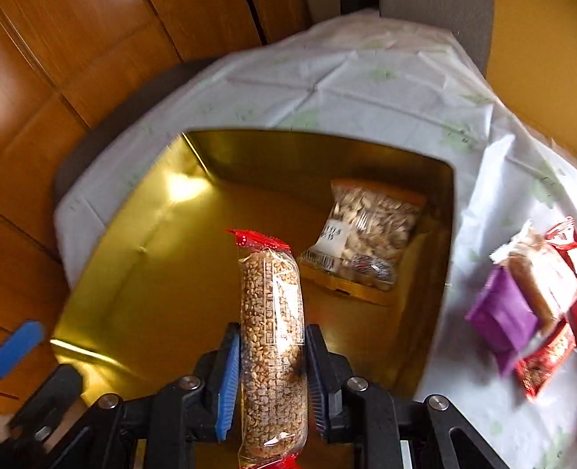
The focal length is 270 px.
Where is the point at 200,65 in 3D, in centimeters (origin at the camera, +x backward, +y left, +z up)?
(-56.4, 20.9, 42.9)

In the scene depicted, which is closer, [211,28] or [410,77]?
[410,77]

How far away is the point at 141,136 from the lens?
420mm

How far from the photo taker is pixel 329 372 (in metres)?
0.079

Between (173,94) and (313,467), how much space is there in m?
0.632

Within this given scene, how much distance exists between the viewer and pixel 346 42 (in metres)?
0.462

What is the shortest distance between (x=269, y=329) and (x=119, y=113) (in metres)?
0.715

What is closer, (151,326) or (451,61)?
(151,326)

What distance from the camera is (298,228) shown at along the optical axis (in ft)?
0.754

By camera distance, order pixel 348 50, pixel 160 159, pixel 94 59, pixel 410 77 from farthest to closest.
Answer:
pixel 94 59 > pixel 348 50 > pixel 410 77 > pixel 160 159

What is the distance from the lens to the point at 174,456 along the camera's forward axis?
1.62 inches

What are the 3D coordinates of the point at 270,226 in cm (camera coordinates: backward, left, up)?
(-23.7, 1.5, 0.7)

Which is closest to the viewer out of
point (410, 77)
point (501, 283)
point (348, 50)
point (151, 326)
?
point (501, 283)

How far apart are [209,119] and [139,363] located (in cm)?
34.3

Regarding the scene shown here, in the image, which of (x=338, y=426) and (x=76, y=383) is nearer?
(x=338, y=426)

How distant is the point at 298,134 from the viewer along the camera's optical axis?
22.7cm

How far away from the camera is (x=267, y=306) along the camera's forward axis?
0.103m

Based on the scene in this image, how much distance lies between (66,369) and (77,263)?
0.921 ft

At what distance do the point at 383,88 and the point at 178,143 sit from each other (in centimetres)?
27.8

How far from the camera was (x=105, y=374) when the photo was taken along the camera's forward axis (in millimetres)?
191

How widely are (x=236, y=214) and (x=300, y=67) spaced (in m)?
0.311

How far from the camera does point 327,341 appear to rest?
0.572ft

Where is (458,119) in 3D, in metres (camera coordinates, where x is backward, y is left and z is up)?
(-0.268, -0.210, 0.146)
